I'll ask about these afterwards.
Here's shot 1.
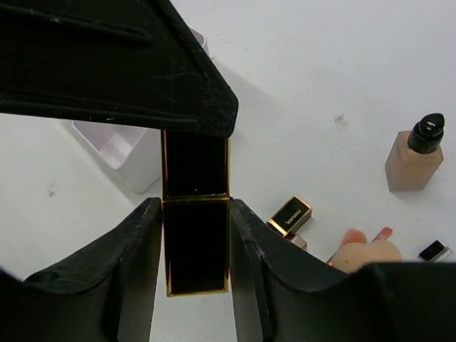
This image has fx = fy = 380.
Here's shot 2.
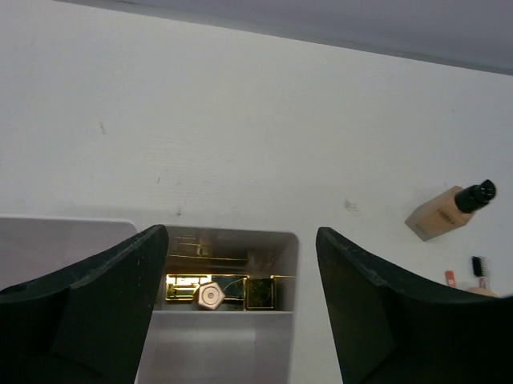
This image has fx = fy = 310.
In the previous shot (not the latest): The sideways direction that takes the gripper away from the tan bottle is left.
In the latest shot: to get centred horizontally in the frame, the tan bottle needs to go left.
